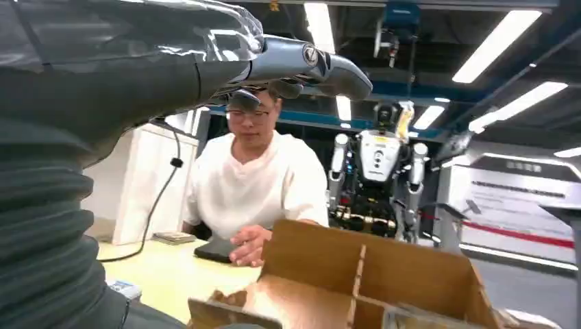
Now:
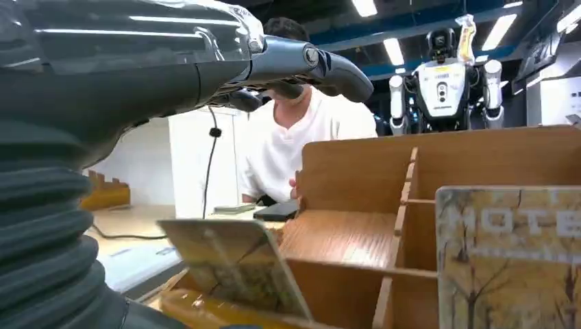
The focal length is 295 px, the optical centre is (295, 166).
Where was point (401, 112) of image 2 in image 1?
[341, 167]
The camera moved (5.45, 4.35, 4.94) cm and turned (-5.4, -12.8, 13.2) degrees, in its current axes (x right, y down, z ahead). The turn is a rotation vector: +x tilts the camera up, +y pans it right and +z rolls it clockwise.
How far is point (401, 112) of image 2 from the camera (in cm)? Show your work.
Same point in image 1: (341, 167)
Lens distortion: small
Corrected for the turn = (341, 167) rotated by (5.4, 12.8, -13.2) degrees = (408, 119)
Parallax in x = 408 - 401 = 7 px, too small to triangulate
Estimated depth ≈ 187.9 cm
